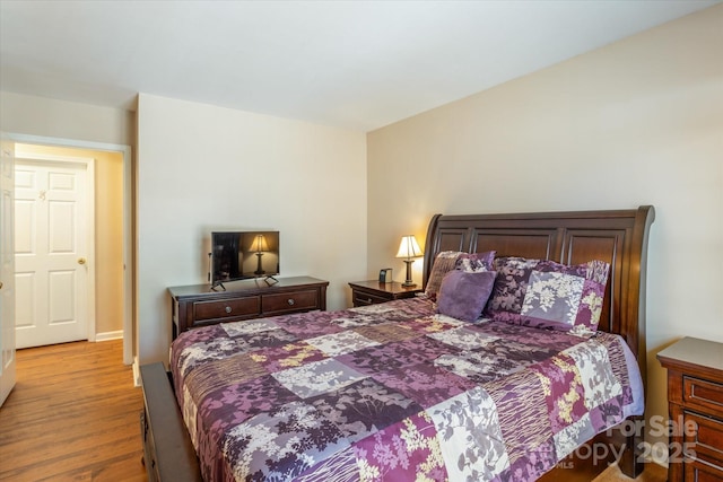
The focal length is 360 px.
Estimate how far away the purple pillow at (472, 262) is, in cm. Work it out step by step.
Opposite edges: (455, 263), (494, 260)
Real size ≈ 27.7 cm
Size in pixels = √((494 - 455)² + (263 - 260)²) = 39 px
Distance from the camera = focal length × real size / size in pixels = 360 × 27.7 / 39 = 255.7 cm
